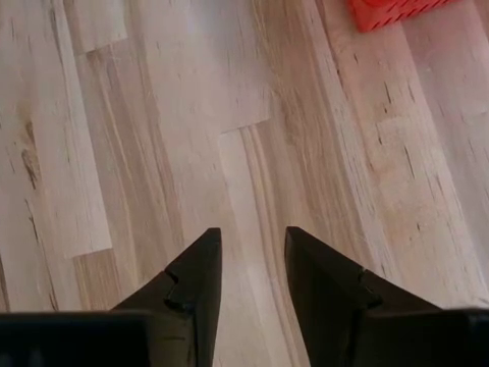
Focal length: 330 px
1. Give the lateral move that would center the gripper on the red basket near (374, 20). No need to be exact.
Right: 0.08 m.
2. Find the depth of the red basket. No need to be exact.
0.19 m.
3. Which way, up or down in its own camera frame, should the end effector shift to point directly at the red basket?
Up.
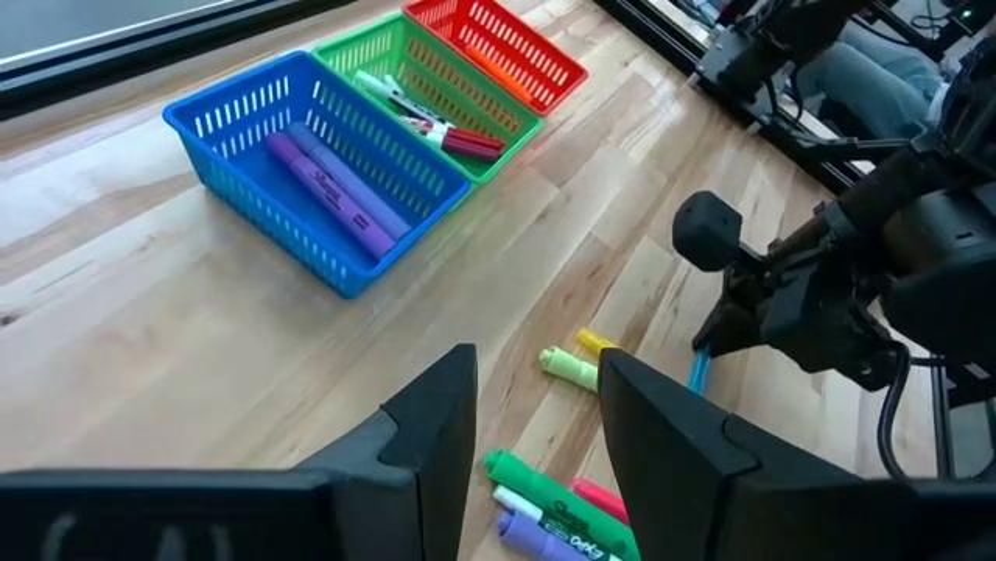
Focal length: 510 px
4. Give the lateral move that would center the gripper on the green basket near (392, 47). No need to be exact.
Left: 0.10 m.
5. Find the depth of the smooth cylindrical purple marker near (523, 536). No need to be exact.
0.28 m.
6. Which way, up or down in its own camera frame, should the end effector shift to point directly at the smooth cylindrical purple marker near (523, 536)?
Down.
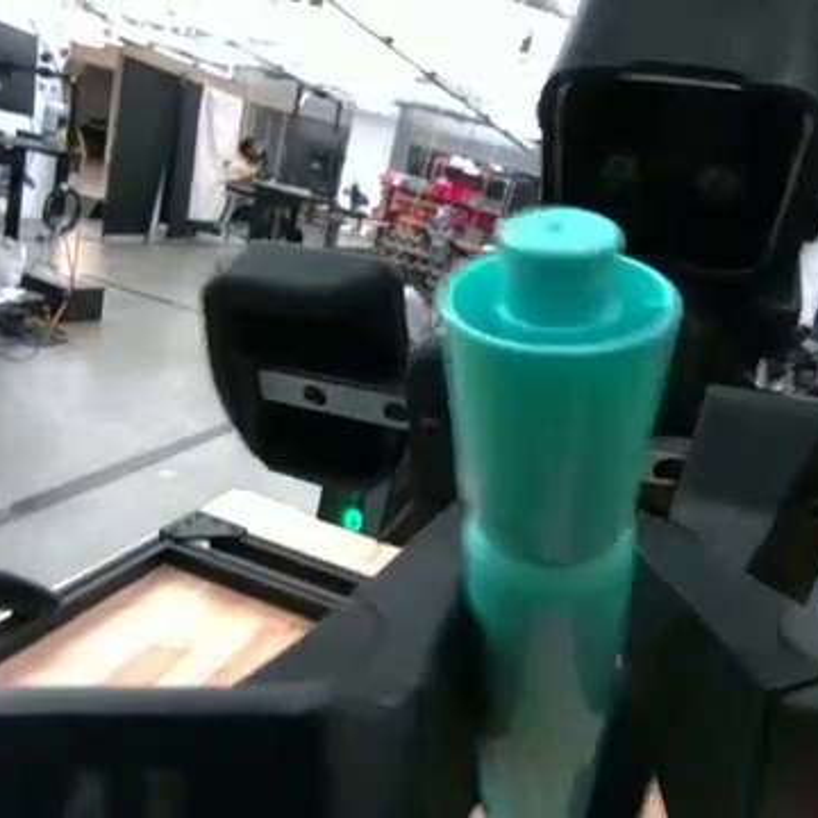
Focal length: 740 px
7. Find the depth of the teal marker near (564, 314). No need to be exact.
0.06 m.
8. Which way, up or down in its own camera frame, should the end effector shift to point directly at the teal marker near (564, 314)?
Up.
